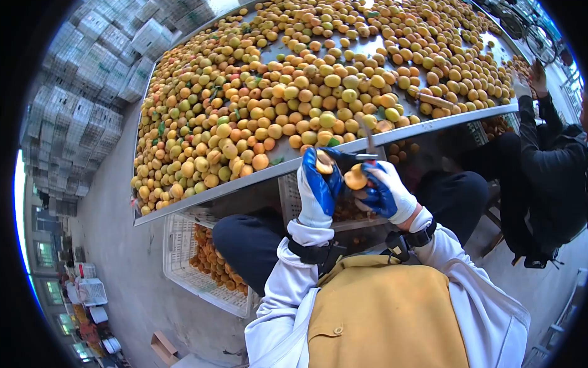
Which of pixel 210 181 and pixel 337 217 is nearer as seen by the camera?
pixel 210 181

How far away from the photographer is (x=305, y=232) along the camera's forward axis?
324 mm

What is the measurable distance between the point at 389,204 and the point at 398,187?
35mm

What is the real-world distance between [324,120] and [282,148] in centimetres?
14.4

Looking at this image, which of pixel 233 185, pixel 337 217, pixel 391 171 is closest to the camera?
pixel 391 171

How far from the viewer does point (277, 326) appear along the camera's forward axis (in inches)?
10.16

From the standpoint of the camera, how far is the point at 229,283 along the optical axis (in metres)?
0.798

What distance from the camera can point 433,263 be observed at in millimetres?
282

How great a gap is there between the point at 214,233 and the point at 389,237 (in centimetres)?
39.3

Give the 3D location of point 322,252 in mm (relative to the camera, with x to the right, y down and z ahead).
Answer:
(51, 128, 339)

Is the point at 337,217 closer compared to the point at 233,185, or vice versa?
the point at 233,185

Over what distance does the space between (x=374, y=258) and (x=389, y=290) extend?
0.197 metres

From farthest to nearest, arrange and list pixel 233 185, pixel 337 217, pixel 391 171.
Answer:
pixel 337 217 → pixel 233 185 → pixel 391 171

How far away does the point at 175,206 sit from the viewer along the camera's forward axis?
0.537 metres

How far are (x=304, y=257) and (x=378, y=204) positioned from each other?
166 mm

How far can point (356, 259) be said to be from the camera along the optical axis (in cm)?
41.9

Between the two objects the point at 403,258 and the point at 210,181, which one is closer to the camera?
the point at 403,258

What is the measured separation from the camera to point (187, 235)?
91.6 centimetres

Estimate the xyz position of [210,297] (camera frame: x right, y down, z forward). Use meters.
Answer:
(-0.374, 0.488, 0.672)

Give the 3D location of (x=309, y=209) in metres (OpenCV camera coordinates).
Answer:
(0.026, 0.043, 0.321)

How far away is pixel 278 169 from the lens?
464 mm

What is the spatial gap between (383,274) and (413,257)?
0.133 m

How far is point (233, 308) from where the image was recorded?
2.165ft
